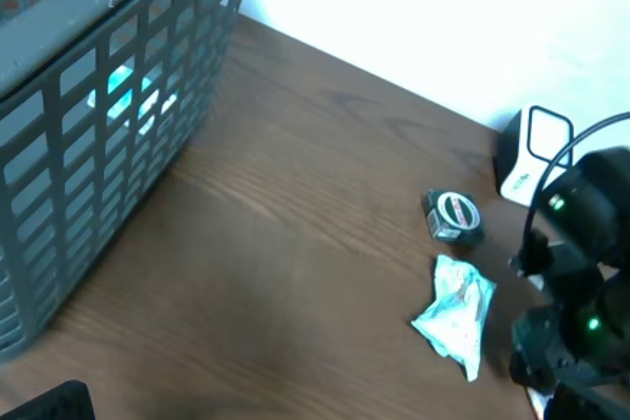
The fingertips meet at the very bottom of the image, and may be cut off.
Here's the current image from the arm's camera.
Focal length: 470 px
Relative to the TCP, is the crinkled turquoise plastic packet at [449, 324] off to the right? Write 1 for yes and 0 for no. 1
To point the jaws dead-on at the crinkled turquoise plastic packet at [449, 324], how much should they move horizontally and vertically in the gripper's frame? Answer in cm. right by 12.6 centimeters / down by 19.1 centimeters
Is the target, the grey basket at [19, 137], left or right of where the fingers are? left
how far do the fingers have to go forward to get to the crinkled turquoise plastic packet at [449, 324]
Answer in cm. ~29.5 centimeters
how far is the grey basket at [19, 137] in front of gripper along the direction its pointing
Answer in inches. ~4.3 inches
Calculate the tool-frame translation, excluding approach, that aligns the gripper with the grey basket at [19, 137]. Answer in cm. left by 11.4 centimeters / up by 3.0 centimeters
